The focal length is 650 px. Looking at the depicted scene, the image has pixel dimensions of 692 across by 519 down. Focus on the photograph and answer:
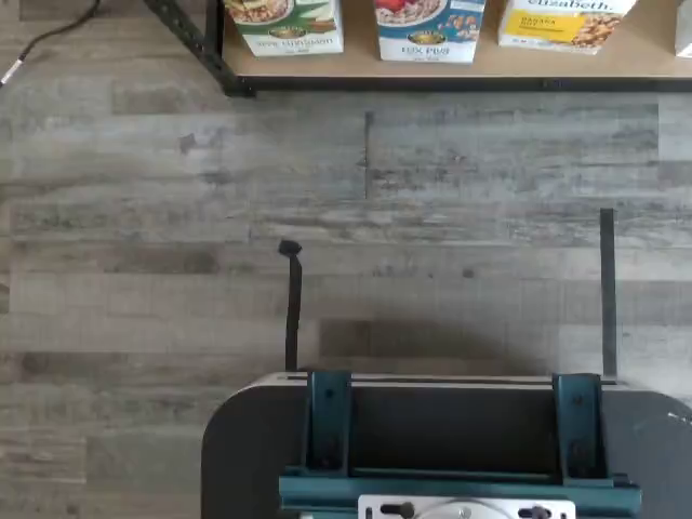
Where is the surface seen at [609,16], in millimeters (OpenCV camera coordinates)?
(295, -295, 761)

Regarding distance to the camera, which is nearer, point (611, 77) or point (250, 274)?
point (611, 77)

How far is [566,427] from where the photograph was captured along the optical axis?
1.976 ft

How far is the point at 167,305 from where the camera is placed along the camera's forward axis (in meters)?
1.01

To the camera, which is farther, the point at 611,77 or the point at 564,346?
the point at 564,346

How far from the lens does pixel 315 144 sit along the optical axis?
99.3 centimetres

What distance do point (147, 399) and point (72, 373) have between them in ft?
0.41

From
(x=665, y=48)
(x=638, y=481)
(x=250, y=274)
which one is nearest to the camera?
(x=638, y=481)

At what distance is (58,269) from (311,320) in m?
0.41

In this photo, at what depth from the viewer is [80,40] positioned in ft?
3.41

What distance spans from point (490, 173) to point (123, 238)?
1.875ft

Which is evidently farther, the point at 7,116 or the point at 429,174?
the point at 7,116

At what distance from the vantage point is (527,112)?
96.1 cm

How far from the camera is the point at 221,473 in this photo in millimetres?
665

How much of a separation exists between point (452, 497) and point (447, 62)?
1.885 feet

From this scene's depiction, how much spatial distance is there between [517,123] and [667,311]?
344 mm

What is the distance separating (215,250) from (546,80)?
0.54m

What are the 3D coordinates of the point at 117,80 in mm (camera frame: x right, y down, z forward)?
(-373, -299, 1030)

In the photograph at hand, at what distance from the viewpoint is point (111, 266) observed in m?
1.02

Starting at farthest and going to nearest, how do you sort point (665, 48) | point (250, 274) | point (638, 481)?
point (250, 274), point (665, 48), point (638, 481)

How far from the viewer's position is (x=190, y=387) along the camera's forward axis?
100.6 centimetres

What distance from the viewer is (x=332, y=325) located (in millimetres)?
985

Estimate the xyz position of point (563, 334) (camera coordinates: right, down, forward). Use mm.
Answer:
(302, 91, 948)
